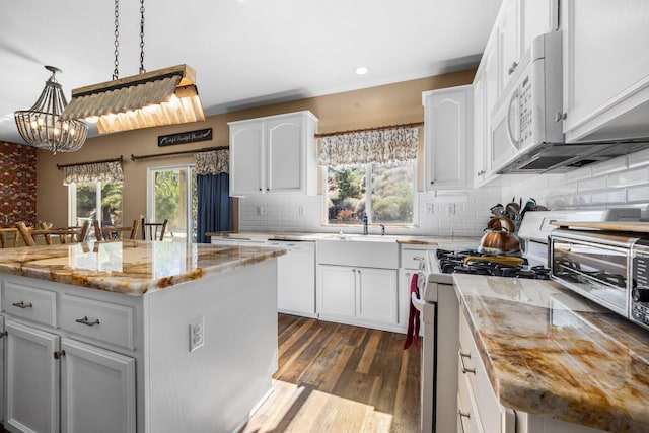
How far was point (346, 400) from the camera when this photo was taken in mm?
1744

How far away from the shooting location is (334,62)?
2.89 m

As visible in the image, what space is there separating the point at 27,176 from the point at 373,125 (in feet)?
23.2

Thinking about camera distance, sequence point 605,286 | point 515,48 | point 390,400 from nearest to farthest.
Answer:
point 605,286
point 515,48
point 390,400

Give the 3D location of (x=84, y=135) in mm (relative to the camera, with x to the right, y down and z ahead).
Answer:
(-2459, -832, 2982)

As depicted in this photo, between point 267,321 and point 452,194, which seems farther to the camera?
point 452,194

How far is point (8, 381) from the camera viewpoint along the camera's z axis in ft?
4.38

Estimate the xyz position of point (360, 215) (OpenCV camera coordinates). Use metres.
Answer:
(0.44, -0.01, 3.53)

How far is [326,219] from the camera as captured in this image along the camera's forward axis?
367 cm

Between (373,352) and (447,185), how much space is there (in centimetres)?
162

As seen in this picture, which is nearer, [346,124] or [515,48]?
[515,48]

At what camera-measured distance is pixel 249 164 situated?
3635mm

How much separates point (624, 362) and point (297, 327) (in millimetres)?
2599

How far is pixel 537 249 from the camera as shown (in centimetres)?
167

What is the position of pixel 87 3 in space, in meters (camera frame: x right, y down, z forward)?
(-1.69, -1.52, 2.07)

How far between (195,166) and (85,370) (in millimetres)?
3783

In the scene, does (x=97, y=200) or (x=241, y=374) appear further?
(x=97, y=200)

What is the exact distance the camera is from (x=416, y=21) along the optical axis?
7.54 feet

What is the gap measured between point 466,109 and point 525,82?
5.16 feet

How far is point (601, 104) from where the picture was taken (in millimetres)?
798

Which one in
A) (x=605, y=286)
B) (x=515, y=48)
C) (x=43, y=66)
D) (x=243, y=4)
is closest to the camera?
(x=605, y=286)

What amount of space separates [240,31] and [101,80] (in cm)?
202

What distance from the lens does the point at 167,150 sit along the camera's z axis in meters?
4.71
